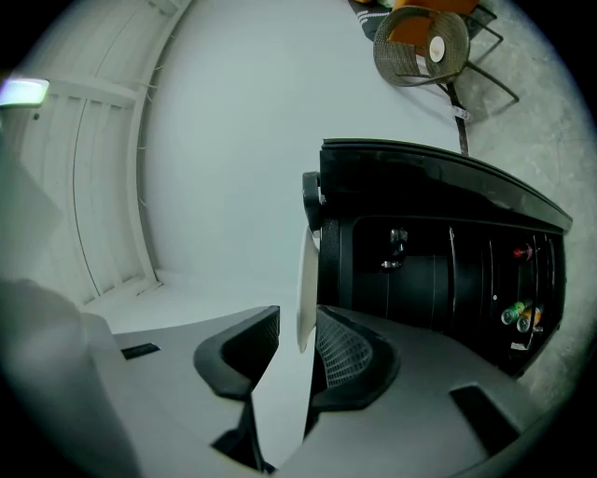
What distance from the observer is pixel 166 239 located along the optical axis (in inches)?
39.93

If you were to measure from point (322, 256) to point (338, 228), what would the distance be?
34mm

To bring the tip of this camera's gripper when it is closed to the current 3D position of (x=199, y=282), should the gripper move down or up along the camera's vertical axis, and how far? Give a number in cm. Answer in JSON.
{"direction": "down", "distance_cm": 32.7}

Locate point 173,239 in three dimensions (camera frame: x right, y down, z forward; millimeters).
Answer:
(-1089, 12, 994)

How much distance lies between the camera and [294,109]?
617 millimetres

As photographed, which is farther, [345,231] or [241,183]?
[241,183]

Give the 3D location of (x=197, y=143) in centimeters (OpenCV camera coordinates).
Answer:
(-70.3, -66.3, 75.1)

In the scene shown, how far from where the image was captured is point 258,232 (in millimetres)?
829

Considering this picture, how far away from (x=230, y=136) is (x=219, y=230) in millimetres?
604

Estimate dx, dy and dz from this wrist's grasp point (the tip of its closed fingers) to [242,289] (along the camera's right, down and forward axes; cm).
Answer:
(-39.3, 32.4, 84.9)

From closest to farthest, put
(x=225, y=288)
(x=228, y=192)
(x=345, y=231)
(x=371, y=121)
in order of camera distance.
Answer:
(x=345, y=231) → (x=371, y=121) → (x=228, y=192) → (x=225, y=288)

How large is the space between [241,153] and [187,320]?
1172 millimetres

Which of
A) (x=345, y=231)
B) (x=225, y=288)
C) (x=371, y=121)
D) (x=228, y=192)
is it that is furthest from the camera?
(x=225, y=288)

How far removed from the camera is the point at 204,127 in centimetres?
71.2

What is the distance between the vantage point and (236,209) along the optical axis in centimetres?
81.8

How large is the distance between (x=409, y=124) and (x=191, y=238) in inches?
64.04

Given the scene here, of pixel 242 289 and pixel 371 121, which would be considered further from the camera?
pixel 242 289

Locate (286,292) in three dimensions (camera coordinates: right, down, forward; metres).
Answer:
(-0.073, 0.359, 0.892)

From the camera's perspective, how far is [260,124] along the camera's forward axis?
0.667 meters

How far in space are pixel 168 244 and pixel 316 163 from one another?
1.399 metres

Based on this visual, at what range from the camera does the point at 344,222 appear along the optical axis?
0.144 meters

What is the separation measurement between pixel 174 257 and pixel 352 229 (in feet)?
4.899

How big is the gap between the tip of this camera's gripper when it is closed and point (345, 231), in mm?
90

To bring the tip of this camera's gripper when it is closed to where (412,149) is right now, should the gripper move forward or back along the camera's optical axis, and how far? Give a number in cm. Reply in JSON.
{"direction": "back", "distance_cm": 2.2}

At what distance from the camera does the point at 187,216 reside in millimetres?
901

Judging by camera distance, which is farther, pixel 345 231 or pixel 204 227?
pixel 204 227

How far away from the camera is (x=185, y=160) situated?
797 millimetres
